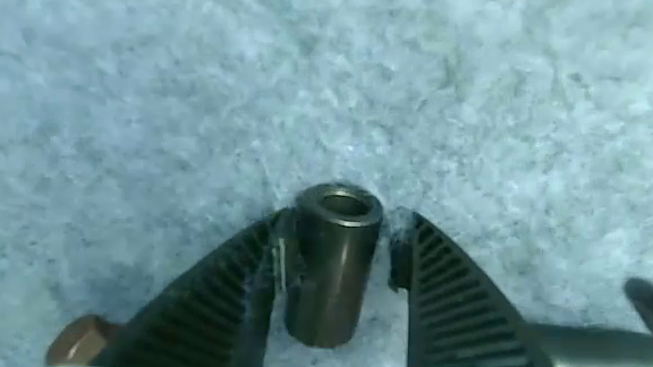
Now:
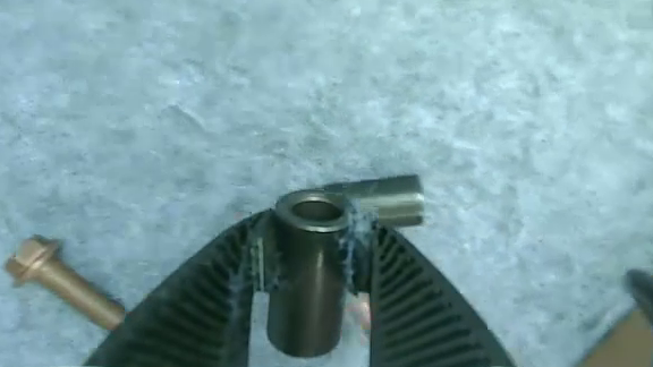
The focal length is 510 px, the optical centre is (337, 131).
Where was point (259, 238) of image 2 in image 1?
on the gripper
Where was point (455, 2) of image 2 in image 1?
out of view
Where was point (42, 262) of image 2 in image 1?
hidden
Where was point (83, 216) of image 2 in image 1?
hidden
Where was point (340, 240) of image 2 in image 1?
moved
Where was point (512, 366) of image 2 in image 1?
on the gripper
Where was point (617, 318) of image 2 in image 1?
out of view
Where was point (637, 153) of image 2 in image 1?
out of view
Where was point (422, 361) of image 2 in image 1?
on the gripper
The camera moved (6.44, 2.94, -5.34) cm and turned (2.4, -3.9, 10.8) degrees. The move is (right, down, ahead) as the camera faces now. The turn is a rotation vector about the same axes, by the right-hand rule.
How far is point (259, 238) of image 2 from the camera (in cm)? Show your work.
Same point in image 1: it moves with the camera, so can't triangulate
Estimated depth ~ 11.5 cm
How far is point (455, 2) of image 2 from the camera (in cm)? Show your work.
Same point in image 1: out of view, so can't triangulate
Estimated depth ~ 16.3 cm
